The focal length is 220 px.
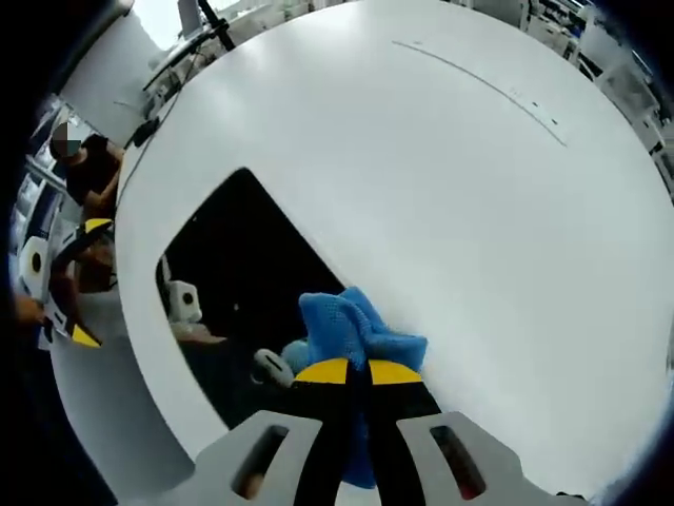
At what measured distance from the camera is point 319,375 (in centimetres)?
8.5

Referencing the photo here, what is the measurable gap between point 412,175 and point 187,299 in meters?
0.223

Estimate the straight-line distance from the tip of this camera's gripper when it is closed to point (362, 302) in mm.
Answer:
29

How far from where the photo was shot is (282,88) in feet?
0.719

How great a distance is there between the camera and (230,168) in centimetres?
19.5

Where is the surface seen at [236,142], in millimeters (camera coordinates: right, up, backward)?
(-129, 130, -204)

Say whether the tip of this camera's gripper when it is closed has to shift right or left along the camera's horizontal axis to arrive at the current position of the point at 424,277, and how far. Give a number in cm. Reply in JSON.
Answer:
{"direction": "right", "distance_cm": 3.8}

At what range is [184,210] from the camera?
19.5 cm

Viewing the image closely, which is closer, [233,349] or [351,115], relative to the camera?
[233,349]

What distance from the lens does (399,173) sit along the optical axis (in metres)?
0.161

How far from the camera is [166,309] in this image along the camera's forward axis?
165 mm

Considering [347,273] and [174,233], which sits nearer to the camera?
[347,273]

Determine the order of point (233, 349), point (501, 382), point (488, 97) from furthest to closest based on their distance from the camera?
point (488, 97) → point (233, 349) → point (501, 382)

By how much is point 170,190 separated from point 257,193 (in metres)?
0.168

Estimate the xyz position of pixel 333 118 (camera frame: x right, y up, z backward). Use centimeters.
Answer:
(-1.6, 13.5, -18.7)

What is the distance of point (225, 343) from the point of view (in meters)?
0.147

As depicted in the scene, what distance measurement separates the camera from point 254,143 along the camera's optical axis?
197mm

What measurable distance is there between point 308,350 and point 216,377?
0.097 metres

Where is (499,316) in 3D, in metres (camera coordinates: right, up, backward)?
(0.104, -0.042, -0.125)

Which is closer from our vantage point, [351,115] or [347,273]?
[347,273]

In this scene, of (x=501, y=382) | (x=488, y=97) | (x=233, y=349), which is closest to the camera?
(x=501, y=382)

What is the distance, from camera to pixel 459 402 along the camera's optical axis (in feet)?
0.379

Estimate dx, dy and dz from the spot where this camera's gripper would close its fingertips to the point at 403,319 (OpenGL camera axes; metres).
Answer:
(0.024, 0.015, -0.009)

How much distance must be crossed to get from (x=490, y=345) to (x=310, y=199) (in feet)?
0.563

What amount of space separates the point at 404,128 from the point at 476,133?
7.0 cm

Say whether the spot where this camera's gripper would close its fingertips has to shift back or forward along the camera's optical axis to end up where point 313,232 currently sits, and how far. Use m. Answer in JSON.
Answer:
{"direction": "forward", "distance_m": 0.033}

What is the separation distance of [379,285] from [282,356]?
0.274 feet
